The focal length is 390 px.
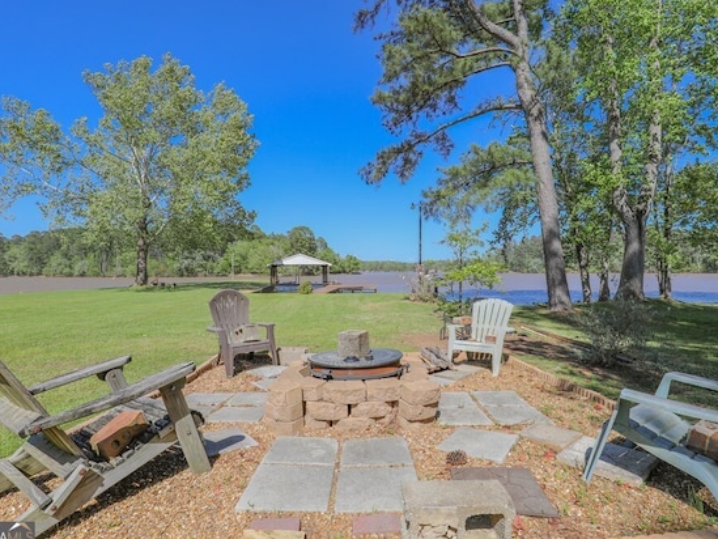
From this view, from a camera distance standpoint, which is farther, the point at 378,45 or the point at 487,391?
the point at 378,45

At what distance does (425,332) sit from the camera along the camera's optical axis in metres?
8.25

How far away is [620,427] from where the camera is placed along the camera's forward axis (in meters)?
2.39

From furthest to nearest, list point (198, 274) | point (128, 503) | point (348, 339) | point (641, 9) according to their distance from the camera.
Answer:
point (198, 274)
point (641, 9)
point (348, 339)
point (128, 503)

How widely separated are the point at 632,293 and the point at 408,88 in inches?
367

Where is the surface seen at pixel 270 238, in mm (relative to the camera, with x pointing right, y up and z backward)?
(-14597, 5049, -65538)

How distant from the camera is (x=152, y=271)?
44.2 m

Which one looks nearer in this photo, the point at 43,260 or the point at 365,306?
the point at 365,306

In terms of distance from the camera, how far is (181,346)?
7154 millimetres

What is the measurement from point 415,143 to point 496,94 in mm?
2954

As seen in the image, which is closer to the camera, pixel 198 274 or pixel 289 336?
pixel 289 336

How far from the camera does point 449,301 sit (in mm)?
9825

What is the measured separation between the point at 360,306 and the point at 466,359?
800cm

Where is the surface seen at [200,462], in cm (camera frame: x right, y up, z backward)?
(-104, -127, -263)

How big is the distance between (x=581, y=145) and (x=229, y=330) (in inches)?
663

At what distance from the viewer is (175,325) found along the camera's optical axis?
31.8 feet

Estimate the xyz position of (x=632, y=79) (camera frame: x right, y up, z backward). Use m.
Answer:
(7.13, 4.95, -10.05)

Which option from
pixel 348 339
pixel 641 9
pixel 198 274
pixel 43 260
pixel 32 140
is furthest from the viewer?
pixel 43 260

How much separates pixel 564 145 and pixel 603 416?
50.3 feet

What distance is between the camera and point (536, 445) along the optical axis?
116 inches

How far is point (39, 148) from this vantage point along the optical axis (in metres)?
21.6

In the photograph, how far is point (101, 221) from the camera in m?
20.4

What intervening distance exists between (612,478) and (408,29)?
1176 cm
